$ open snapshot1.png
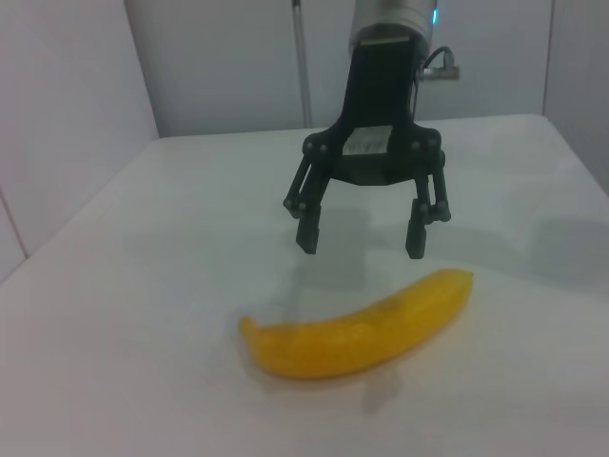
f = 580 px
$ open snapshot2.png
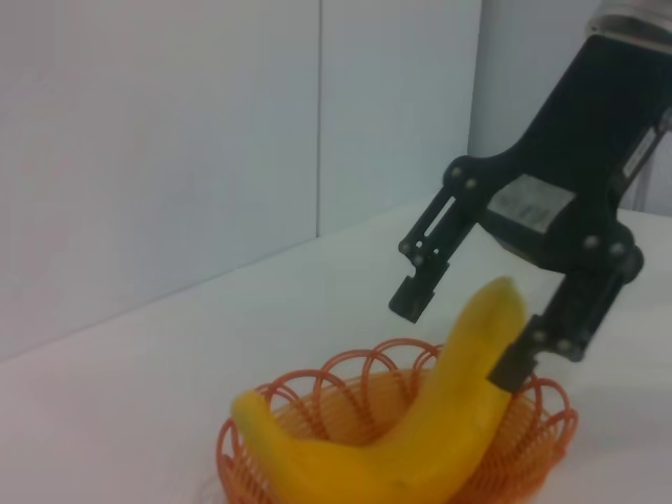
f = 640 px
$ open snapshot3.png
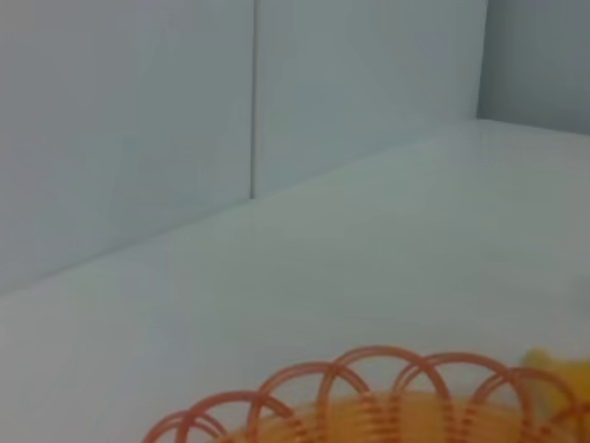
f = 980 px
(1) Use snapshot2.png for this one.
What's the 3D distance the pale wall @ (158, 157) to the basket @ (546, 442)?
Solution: 34.0cm.
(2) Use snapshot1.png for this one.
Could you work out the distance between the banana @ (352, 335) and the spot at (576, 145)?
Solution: 60.2cm.
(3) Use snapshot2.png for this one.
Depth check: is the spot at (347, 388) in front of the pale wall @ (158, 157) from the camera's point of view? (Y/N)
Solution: Y.
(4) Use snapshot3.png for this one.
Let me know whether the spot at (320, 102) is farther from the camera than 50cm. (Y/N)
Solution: Y.
